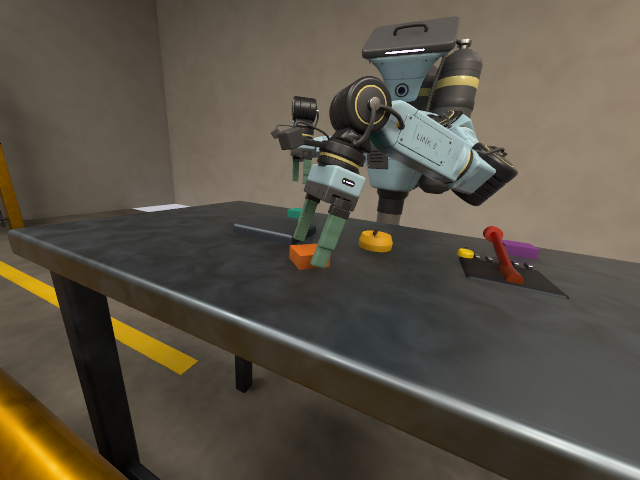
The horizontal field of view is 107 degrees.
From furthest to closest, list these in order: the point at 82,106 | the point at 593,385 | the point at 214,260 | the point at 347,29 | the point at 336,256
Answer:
1. the point at 82,106
2. the point at 347,29
3. the point at 336,256
4. the point at 214,260
5. the point at 593,385

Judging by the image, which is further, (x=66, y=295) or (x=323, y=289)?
(x=66, y=295)

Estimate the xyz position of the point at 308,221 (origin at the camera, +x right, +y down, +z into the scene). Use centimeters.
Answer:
(-2.1, -3.3, 42.6)

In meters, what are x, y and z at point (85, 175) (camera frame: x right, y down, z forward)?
(-3.807, -1.047, 3.863)

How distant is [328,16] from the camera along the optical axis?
10.690ft

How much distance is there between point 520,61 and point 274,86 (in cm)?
319.7

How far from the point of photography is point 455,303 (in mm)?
295

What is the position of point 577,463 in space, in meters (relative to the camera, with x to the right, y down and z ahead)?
(0.153, 0.133, 0.141)

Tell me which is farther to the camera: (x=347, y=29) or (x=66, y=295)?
(x=347, y=29)

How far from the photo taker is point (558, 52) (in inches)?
97.80

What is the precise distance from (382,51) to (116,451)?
1330 mm

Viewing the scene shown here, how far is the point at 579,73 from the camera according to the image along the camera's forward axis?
8.071 feet

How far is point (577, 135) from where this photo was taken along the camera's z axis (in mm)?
2572

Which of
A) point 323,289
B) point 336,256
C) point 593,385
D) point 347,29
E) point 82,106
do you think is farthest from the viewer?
point 82,106

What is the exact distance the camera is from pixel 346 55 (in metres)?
3.283

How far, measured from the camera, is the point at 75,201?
3.810 m

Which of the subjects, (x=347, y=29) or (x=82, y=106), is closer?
(x=347, y=29)

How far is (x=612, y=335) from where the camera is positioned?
25.6 cm

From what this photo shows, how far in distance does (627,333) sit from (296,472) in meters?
1.003

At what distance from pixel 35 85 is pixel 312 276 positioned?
525.9 cm

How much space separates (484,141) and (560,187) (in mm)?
975

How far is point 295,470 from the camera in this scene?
837mm

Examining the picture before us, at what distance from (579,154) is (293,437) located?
3787 mm
